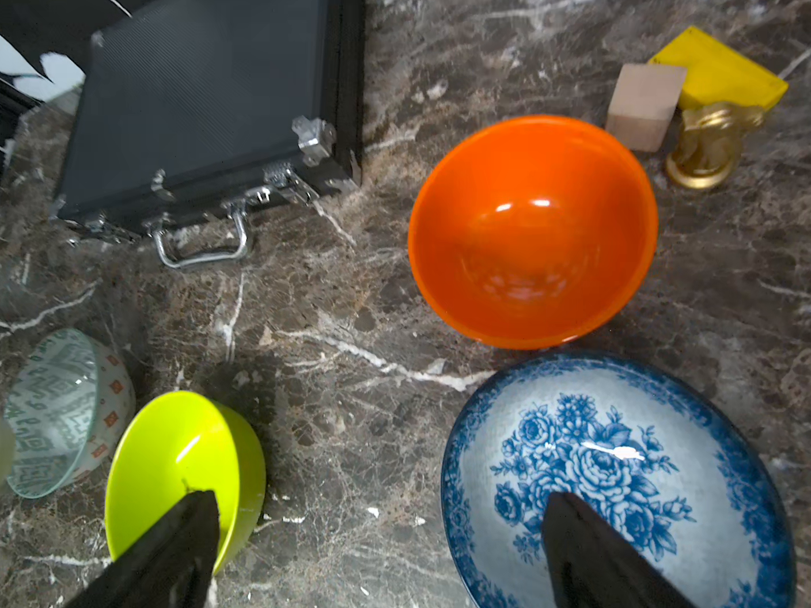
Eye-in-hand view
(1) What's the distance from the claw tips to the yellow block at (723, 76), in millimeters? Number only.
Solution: 266
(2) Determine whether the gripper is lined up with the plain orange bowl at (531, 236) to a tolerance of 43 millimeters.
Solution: No.
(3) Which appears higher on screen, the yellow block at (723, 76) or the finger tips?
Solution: The yellow block at (723, 76).
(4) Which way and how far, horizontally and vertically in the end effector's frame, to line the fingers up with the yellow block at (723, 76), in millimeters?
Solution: 184 to the right; 89 up
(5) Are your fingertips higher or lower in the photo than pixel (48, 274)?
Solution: Lower.
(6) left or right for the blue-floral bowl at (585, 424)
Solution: right
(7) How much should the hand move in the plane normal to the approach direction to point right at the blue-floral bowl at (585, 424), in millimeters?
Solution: 104 to the right; 56 down
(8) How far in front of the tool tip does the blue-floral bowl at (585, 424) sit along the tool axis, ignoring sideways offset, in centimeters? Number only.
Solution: 8
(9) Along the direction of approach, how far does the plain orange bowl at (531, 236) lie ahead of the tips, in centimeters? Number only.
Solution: 15
